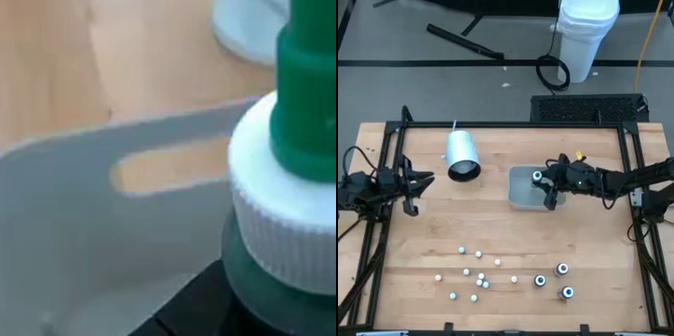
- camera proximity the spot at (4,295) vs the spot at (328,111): spot at (328,111)
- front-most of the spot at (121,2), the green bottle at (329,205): green bottle at (329,205)
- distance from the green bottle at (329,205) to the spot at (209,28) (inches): 12.4
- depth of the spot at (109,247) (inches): 8.4
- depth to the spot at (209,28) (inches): 14.4
